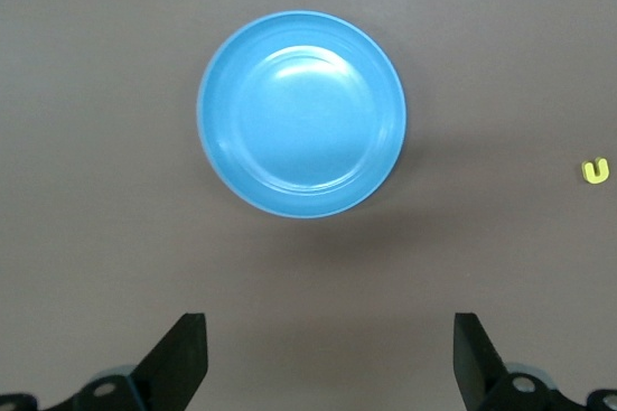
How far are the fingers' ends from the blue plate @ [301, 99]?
29.3 centimeters
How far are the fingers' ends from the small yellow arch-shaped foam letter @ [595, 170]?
38.3 centimeters
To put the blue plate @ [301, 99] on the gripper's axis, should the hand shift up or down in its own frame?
up
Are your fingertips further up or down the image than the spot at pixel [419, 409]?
up
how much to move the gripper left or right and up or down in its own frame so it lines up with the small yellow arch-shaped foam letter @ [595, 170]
25.5 centimeters to the right, 2.6 centimeters up
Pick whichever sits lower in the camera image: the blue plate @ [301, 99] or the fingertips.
the fingertips
